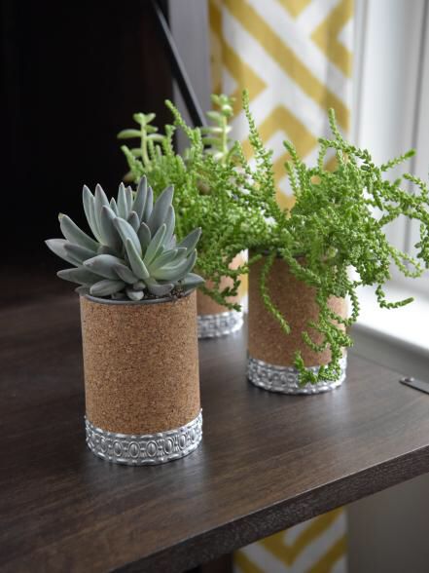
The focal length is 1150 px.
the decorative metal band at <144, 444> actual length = 75mm.
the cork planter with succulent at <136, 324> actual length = 183mm.
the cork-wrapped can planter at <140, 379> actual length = 106mm.
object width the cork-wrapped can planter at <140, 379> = 74mm.
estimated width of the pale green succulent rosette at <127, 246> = 97mm.
